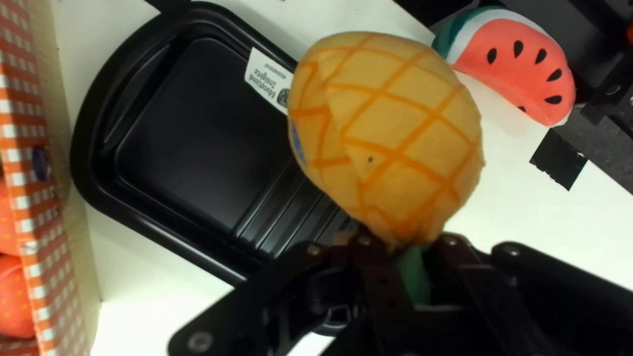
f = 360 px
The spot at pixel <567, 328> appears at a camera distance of 0.103 m.
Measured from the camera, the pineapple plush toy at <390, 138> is 0.131 m away.
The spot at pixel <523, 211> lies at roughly 0.317 m from the camera.
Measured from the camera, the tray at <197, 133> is 0.262 m away.
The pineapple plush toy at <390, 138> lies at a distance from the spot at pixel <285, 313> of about 0.069 m.
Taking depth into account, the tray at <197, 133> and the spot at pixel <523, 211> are 0.279 m apart.
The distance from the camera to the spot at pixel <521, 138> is 0.306 m.
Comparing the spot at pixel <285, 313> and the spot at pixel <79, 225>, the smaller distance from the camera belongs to the spot at pixel <285, 313>.
